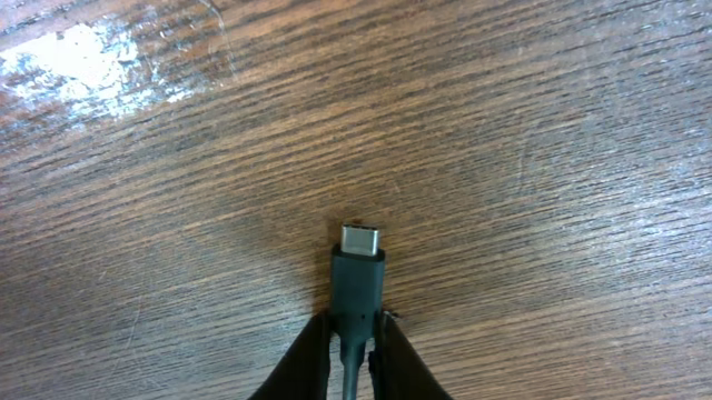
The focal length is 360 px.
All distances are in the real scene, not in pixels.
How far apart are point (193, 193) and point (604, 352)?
0.380 ft

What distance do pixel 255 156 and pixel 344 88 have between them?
0.024 metres

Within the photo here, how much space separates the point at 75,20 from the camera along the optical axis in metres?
0.066

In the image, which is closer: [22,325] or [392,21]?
[392,21]

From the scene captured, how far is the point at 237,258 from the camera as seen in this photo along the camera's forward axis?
0.087 m

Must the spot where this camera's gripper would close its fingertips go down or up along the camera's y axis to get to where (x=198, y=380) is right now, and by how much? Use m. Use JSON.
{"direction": "down", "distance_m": 0.018}

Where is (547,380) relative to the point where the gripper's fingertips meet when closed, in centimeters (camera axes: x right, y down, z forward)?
(5.7, 1.8, 0.9)

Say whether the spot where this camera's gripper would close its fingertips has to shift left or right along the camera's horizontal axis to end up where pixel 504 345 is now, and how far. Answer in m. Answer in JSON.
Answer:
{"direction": "right", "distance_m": 0.042}

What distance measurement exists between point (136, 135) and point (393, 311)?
0.238 feet

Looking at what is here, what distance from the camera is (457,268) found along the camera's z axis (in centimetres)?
8.8

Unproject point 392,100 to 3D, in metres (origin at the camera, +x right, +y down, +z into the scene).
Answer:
(0.008, -0.020, 0.072)

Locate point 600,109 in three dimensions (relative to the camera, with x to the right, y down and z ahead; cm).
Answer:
(5.0, -1.8, 7.2)

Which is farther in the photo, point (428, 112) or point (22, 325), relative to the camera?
point (22, 325)

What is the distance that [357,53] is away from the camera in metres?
0.069

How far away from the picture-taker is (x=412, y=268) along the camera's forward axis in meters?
0.088

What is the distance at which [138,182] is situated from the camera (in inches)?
3.13

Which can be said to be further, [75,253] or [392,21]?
[75,253]

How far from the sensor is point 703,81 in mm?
70

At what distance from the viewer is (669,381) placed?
0.103 m

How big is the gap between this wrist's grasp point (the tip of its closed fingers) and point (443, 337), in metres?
0.025

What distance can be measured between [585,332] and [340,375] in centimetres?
6.8

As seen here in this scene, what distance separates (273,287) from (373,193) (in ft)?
0.116

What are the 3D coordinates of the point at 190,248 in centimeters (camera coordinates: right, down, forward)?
(-3.9, 1.2, 8.6)

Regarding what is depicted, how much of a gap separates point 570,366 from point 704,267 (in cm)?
4.2

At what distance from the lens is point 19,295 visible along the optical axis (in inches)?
3.64
